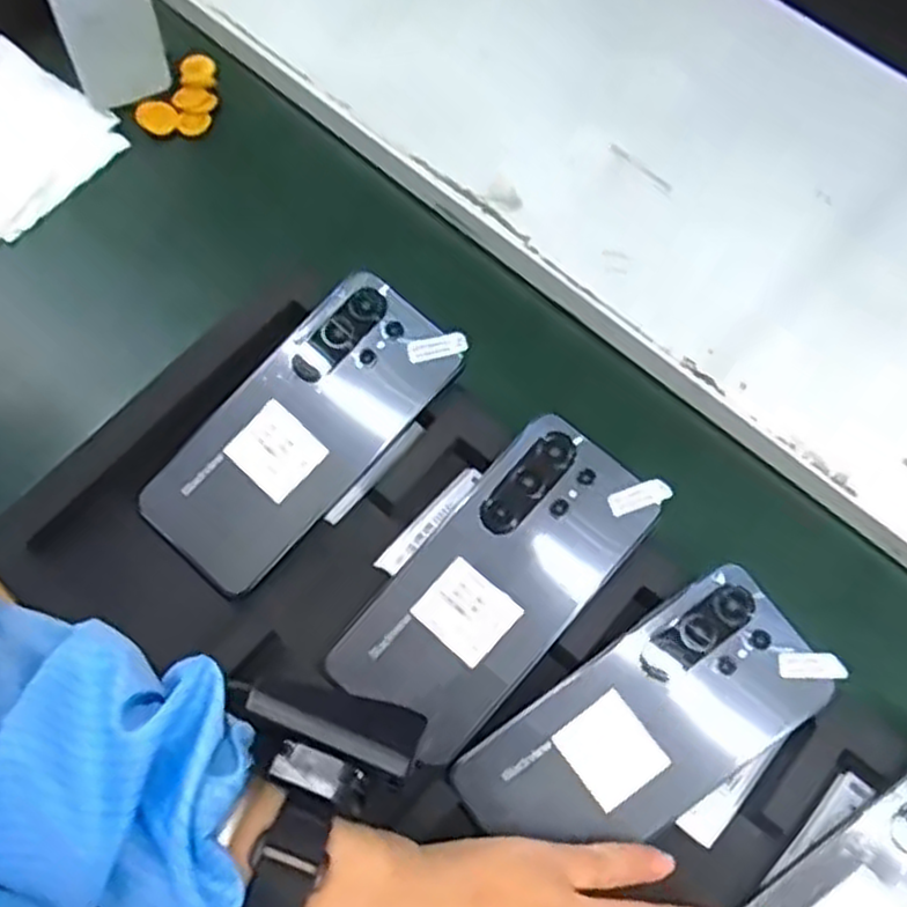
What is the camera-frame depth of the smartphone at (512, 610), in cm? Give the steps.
Opposite edges: (606, 451), (387, 704)
Actual size parallel to the image plane ≈ 15.6 cm
Size in the image = √((606 - 387)² + (704 - 451)²) = 335 px
Focal length ≈ 860 px
Distance from the camera = focal length × actual size / size in the image = 860 × 15.6 / 335 = 40.0 cm
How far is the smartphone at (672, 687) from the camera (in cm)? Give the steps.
Opposite edges: (482, 832), (777, 608)
Actual size parallel to the image plane ≈ 16.5 cm
Size in the image = √((777 - 482)² + (832 - 608)²) = 370 px
Distance from the camera = focal length × actual size / size in the image = 860 × 16.5 / 370 = 38.4 cm
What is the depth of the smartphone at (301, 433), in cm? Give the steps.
Opposite edges: (424, 315), (188, 562)
Actual size parallel to the image plane ≈ 16.8 cm
Size in the image = √((424 - 188)² + (562 - 315)²) = 342 px
Distance from the camera = focal length × actual size / size in the image = 860 × 16.8 / 342 = 42.2 cm
